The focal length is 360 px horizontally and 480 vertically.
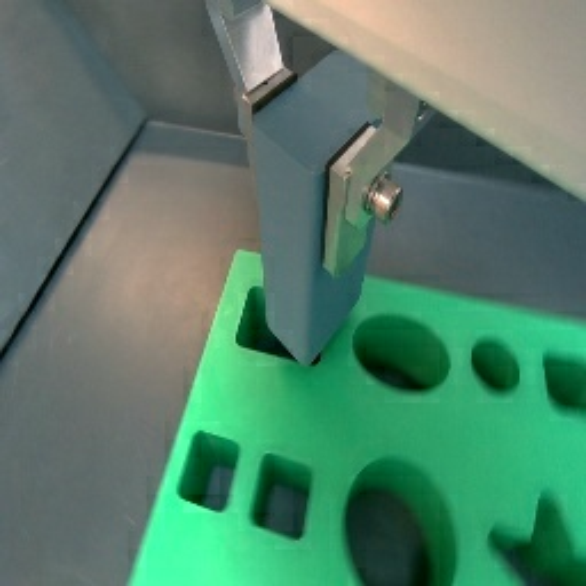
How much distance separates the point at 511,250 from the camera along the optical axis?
29.9cm

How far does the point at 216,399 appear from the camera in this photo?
201 millimetres

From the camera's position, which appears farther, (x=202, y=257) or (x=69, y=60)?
(x=69, y=60)

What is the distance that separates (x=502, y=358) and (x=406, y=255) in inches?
4.28

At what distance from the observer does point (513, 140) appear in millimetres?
65

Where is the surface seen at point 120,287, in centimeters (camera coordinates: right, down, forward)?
(-14.0, -0.4, 30.0)

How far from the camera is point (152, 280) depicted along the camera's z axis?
0.991ft

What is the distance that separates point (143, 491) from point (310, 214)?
185mm

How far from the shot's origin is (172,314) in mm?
286

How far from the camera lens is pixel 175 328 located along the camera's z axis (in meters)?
0.281

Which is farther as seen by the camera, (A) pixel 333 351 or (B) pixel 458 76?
(A) pixel 333 351

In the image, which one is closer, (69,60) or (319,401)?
(319,401)

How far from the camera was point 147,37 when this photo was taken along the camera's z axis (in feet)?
1.128

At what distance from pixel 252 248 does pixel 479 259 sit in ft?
0.628

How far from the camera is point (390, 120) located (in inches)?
4.06

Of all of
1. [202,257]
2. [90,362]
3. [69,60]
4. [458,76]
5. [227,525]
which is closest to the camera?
[458,76]

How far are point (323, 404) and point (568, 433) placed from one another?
0.126 metres

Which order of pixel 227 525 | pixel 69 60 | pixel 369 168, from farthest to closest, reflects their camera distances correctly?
pixel 69 60 → pixel 227 525 → pixel 369 168

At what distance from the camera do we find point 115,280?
0.997 ft

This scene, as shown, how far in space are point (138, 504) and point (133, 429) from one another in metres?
0.039

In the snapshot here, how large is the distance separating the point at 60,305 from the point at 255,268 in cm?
17.7

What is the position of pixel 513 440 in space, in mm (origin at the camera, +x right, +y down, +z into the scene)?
(117, 57, 183)

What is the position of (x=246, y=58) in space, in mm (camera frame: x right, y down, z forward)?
(-14, -59, 120)
